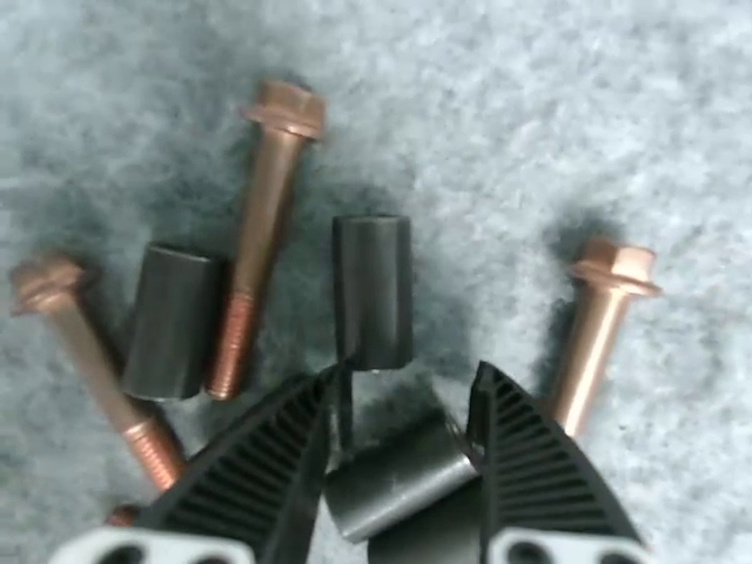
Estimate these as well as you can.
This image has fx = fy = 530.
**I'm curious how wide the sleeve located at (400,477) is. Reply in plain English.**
About 16 millimetres, judging by the image.

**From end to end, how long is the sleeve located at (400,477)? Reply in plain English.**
32 millimetres or so.

